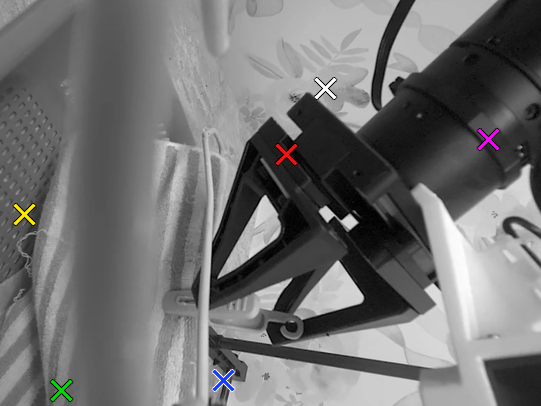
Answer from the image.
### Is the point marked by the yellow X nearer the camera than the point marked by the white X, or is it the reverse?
The point marked by the yellow X.

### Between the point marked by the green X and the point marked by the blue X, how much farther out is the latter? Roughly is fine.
About 426 mm.

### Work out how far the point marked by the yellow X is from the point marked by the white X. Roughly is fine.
About 608 mm.

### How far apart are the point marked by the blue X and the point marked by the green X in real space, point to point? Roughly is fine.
About 462 mm.

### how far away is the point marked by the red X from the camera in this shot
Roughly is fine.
About 168 mm.

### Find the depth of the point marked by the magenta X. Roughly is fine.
About 162 mm.

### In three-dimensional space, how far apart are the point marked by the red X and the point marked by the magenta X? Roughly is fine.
About 76 mm.

